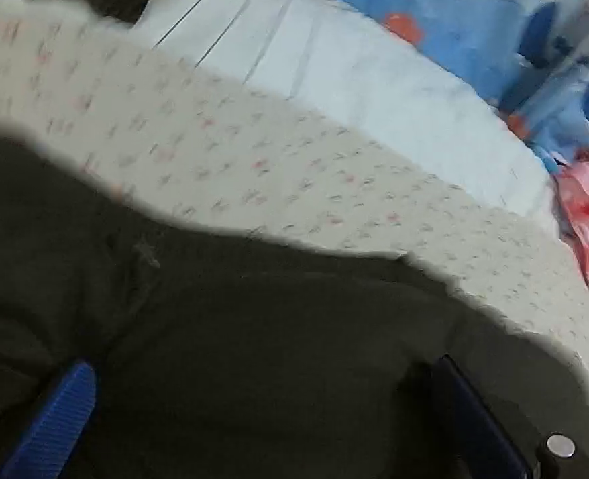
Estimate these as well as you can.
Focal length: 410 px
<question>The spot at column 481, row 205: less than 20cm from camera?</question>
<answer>No</answer>
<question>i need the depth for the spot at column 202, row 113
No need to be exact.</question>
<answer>36cm</answer>
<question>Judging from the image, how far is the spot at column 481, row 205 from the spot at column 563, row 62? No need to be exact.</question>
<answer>66cm</answer>
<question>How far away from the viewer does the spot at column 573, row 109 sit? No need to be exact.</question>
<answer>83cm</answer>
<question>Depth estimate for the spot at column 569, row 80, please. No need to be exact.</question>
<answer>83cm</answer>
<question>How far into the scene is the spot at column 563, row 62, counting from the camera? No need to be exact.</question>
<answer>87cm</answer>
